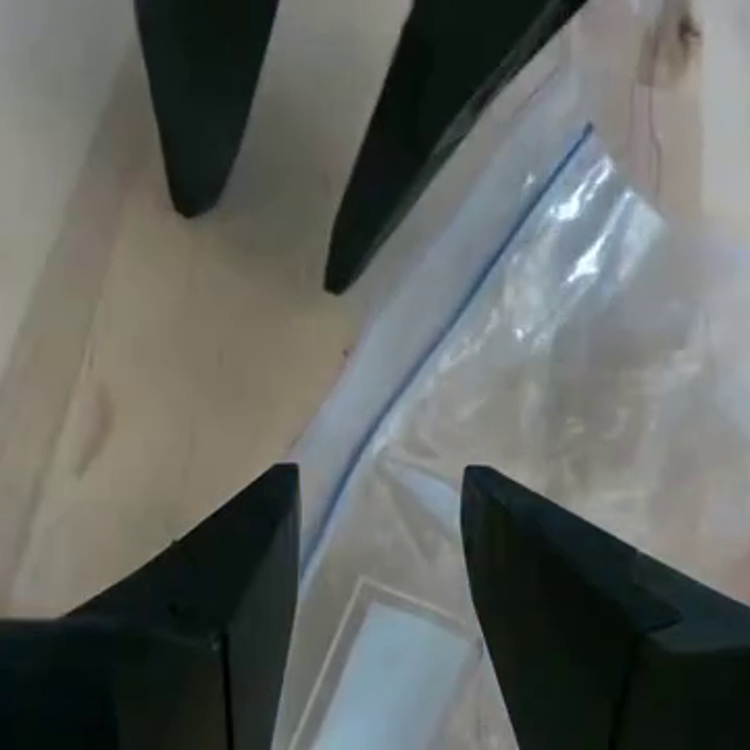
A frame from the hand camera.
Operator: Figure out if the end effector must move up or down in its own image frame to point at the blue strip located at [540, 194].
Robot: up
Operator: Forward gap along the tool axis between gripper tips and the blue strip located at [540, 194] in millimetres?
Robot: 70
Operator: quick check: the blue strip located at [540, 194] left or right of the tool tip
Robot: right
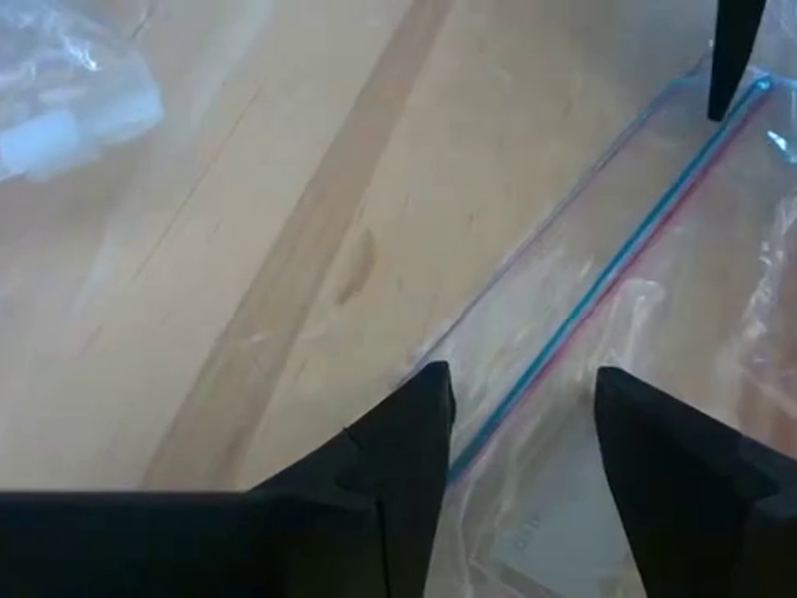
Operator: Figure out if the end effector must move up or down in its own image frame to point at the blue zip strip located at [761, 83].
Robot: up
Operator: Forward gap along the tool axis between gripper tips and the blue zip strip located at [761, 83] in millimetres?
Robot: 49
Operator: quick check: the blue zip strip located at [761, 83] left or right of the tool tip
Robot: right
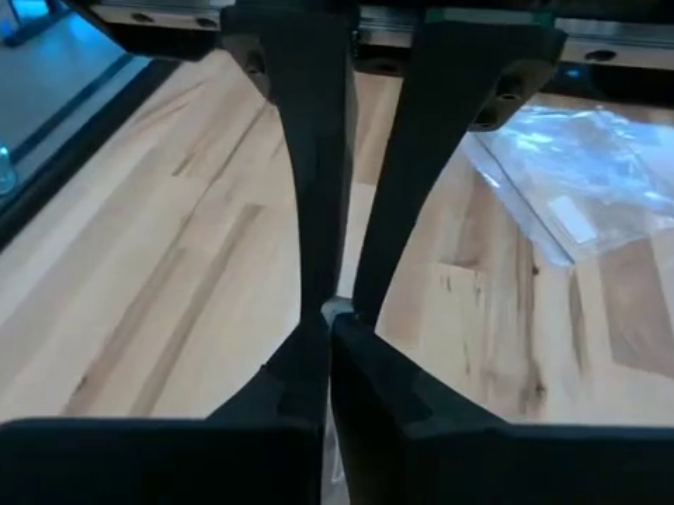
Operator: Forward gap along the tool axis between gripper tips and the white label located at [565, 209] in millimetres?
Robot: 306
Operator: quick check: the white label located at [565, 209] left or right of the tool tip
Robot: right
